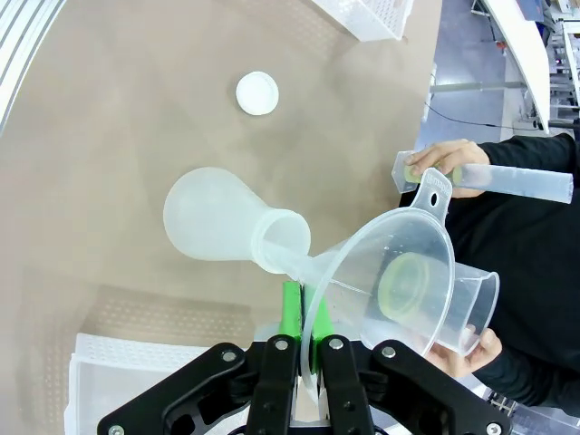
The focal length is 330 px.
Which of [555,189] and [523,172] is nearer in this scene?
[555,189]

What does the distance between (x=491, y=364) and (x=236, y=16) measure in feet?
1.997

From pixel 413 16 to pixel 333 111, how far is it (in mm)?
327

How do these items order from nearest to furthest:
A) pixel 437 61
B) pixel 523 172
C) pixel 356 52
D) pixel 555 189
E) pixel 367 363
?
pixel 367 363
pixel 555 189
pixel 523 172
pixel 356 52
pixel 437 61

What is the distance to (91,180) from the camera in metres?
0.292

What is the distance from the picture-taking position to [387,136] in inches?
20.99

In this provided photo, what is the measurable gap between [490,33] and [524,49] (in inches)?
89.01

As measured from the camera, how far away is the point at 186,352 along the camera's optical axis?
0.357m

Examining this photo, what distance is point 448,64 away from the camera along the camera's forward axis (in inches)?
83.34

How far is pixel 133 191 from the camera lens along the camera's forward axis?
320mm

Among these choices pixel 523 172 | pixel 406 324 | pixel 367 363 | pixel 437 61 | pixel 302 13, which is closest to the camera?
pixel 367 363

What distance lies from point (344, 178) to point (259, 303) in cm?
22.0

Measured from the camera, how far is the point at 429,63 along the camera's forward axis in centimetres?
58.6

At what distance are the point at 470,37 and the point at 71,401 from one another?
10.959ft

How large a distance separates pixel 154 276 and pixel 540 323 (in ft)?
1.888

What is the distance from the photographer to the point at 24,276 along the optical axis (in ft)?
0.844

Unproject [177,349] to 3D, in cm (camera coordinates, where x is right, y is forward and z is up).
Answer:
(-13.6, 35.8, -15.3)

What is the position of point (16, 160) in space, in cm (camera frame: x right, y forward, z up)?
(-27.2, 24.0, 6.0)

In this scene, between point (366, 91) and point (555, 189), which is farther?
point (366, 91)

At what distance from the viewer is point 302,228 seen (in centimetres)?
24.4

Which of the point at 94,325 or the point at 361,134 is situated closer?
the point at 94,325

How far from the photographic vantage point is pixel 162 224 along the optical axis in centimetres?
34.4

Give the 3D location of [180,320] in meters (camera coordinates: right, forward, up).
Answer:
(-0.133, 0.370, -0.119)
